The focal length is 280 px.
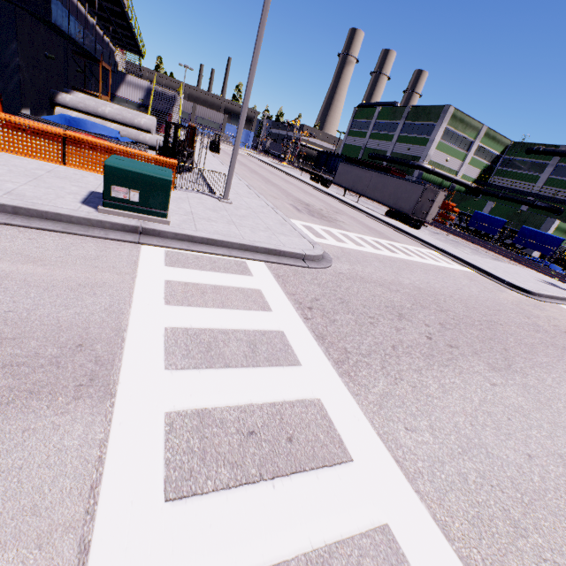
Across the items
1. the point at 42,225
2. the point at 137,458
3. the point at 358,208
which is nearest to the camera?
the point at 137,458

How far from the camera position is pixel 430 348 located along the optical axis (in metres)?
5.86

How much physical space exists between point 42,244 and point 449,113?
167 feet

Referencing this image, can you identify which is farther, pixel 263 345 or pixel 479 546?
pixel 263 345

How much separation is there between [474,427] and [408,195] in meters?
24.8

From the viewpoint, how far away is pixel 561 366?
7.12m

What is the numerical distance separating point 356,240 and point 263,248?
7.11 metres

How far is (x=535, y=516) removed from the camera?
308cm

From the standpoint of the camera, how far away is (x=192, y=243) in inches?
271

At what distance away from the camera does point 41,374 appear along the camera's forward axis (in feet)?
9.32

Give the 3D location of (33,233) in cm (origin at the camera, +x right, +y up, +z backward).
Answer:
(-459, 90, -520)

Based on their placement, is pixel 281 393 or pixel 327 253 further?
pixel 327 253

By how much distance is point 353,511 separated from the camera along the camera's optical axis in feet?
8.43

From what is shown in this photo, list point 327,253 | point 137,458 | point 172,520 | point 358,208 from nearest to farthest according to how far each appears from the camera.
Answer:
point 172,520, point 137,458, point 327,253, point 358,208

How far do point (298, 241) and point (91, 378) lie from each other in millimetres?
7062

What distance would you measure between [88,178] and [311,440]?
949 centimetres

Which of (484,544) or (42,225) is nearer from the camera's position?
(484,544)

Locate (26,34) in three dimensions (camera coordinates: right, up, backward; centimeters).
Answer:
(-1233, 1190, -1358)

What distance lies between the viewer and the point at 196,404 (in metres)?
3.07

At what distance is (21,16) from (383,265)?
19.1 metres

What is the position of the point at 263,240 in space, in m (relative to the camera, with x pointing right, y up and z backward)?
(-0.55, 1.24, -8.20)

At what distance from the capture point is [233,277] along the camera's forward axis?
6070mm

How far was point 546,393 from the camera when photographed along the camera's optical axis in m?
5.63
